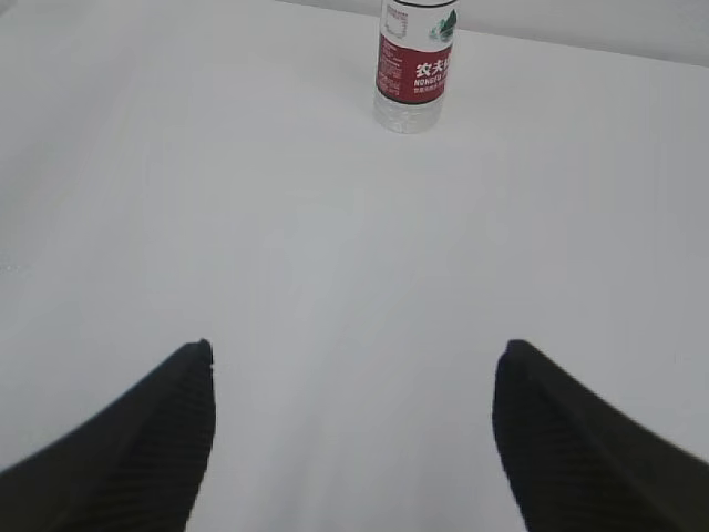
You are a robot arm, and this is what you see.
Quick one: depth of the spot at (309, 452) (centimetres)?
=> Close to 32.5 centimetres.
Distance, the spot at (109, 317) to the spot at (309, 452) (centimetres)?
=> About 16.9 centimetres apart.
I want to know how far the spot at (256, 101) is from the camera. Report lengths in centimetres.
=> Approximately 52.6 centimetres.
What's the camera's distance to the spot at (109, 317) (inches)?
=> I'd say 14.8 inches.
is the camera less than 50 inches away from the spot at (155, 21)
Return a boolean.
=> true
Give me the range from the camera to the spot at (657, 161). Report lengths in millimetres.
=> I'd say 489 millimetres.
